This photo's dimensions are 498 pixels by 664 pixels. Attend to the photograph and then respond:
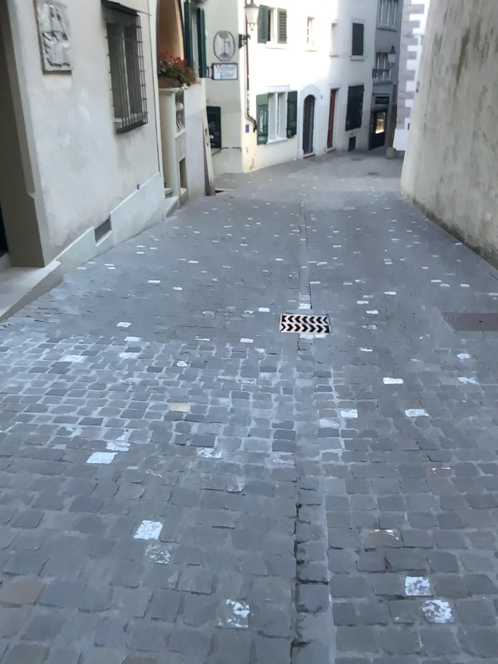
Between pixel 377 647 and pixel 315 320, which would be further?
pixel 315 320

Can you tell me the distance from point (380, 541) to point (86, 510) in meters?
1.02

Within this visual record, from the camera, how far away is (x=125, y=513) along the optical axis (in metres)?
2.10

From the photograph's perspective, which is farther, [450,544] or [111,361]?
[111,361]

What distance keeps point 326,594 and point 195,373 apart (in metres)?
1.81

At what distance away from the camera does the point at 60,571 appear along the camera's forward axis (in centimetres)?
181

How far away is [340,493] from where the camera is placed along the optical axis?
2.28 m

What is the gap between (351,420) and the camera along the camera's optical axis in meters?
2.87

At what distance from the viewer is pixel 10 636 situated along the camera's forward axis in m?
1.57

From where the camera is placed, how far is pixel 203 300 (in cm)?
487

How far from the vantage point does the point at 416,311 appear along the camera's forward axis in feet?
15.0

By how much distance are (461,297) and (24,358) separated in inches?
134

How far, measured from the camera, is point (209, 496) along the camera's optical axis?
2.24 metres

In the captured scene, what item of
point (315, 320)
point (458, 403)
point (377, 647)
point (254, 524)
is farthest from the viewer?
point (315, 320)

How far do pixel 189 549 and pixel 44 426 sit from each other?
1.10 m

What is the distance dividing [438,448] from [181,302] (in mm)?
2706

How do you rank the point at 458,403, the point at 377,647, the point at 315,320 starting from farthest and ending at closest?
the point at 315,320
the point at 458,403
the point at 377,647

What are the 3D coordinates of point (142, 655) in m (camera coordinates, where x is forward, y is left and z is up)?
(1.52, 0.27, -0.83)

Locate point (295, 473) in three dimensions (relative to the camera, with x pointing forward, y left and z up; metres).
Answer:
(2.42, -0.19, -0.58)

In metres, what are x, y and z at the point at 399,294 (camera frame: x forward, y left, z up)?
(4.96, -1.26, 0.31)

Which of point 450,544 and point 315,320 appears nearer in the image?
point 450,544

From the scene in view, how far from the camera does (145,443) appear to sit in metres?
2.60

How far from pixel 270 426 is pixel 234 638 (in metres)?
1.29
